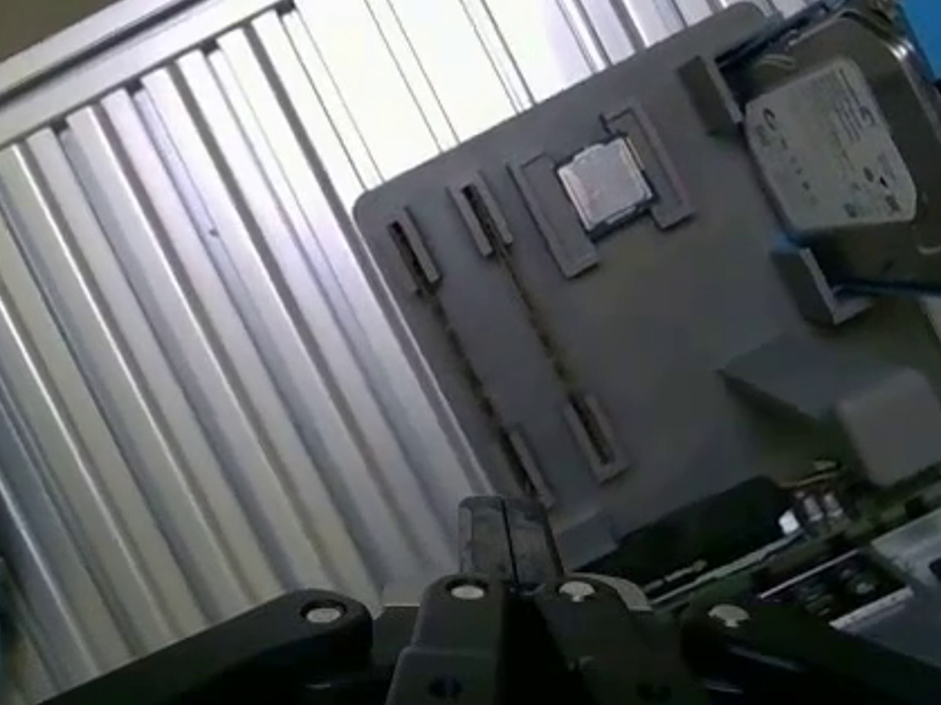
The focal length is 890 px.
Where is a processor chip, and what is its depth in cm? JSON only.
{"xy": [605, 180], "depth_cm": 38.9}
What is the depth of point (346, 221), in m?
0.41
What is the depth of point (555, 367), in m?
0.40
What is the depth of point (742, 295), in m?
0.40
